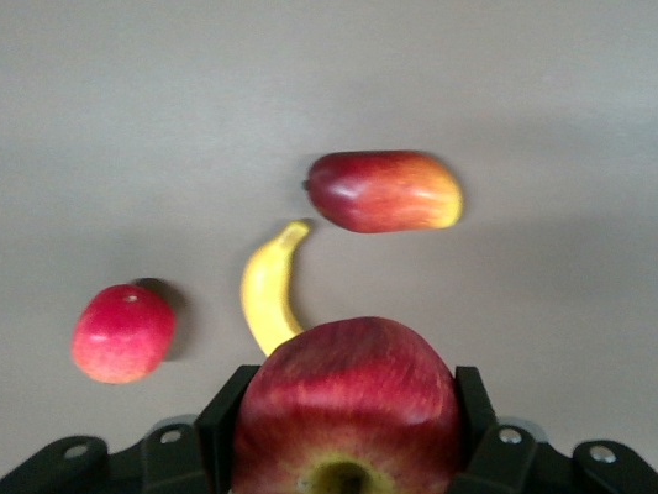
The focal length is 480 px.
Q: How wide is the pinkish-red round fruit at [124, 332] from the gripper's point of view?
A: The real width of the pinkish-red round fruit at [124, 332] is roughly 7.2cm.
Q: Compute the depth of the pinkish-red round fruit at [124, 332] in camera coordinates.
A: The camera depth at the pinkish-red round fruit at [124, 332] is 37.4cm.
Q: Measure the straight-line distance from the pinkish-red round fruit at [124, 332] to the apple at [345, 383].
A: The straight-line distance between the pinkish-red round fruit at [124, 332] and the apple at [345, 383] is 32.2cm.
